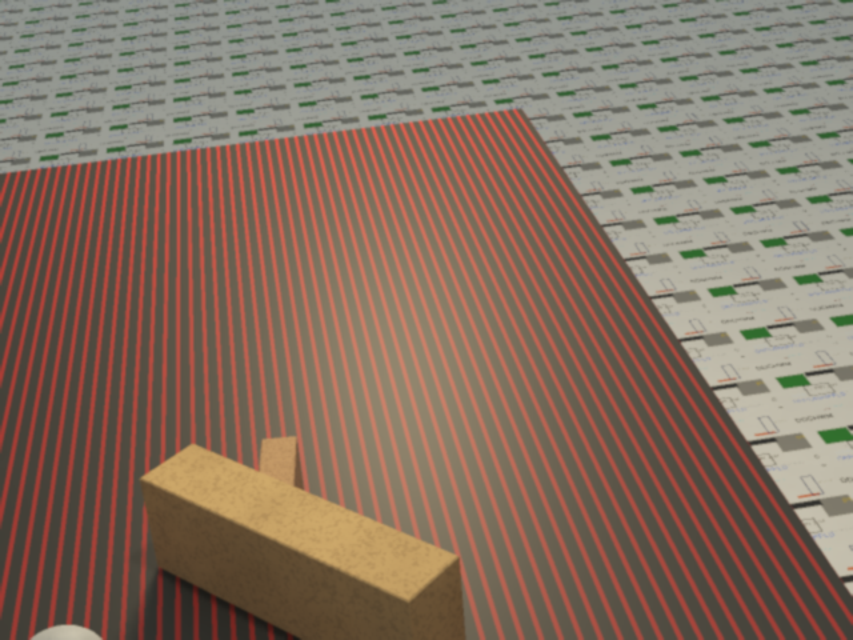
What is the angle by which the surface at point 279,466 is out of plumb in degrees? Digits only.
90
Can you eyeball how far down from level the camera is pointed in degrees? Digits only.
28
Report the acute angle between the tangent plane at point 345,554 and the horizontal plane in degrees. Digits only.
0
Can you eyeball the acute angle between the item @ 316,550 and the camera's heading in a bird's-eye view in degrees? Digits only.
50
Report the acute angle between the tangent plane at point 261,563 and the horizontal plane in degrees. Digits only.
90
